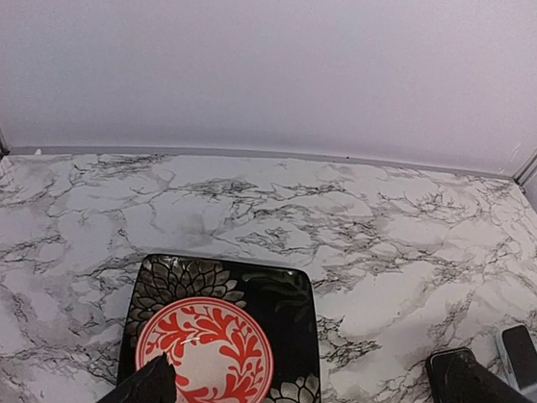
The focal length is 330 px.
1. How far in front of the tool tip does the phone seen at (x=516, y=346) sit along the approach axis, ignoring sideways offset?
20.1 centimetres
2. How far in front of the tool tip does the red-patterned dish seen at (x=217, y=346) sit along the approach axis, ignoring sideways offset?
14.0 centimetres
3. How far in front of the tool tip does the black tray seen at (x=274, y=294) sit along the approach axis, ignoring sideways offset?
21.7 centimetres
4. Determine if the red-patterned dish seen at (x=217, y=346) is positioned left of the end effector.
Yes
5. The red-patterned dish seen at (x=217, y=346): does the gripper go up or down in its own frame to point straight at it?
Down
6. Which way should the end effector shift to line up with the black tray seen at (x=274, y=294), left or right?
Left
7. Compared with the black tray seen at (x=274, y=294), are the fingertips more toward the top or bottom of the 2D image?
Bottom
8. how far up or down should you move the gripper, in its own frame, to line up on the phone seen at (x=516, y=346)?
25.5 centimetres down
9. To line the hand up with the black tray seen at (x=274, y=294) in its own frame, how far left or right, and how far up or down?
3.8 centimetres left and 14.5 centimetres down
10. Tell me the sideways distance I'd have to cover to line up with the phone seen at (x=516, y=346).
30.5 centimetres right
